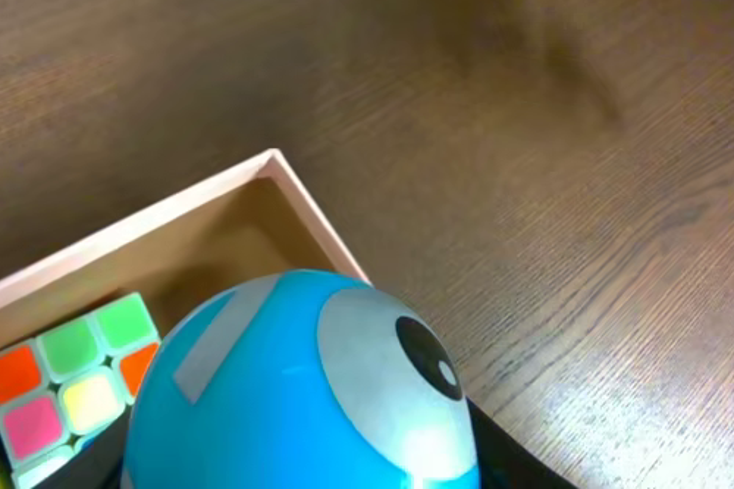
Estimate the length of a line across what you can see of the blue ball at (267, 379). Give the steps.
Physical span ≈ 4.5 cm
Edge pixels: (144, 379), (457, 379)
Span in the image = 457 − 144 = 313 px
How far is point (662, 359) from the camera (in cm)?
28.3
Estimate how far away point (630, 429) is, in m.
0.262
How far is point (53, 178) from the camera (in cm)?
24.4
